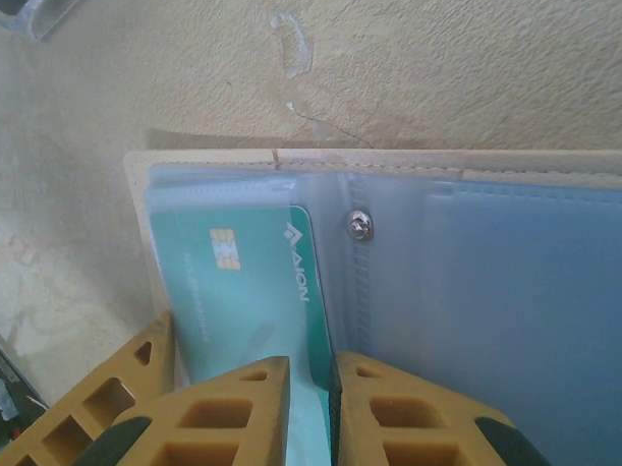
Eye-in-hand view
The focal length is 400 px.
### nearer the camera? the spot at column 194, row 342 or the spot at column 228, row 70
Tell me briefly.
the spot at column 228, row 70

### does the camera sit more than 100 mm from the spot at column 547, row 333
Nope.

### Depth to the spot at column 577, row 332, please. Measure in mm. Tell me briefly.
Looks like 67 mm.

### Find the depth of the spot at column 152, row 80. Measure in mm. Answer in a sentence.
The camera is 120 mm from the spot at column 152, row 80.

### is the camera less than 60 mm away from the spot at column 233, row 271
Nope.

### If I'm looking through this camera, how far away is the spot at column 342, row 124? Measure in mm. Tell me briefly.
Around 84 mm.

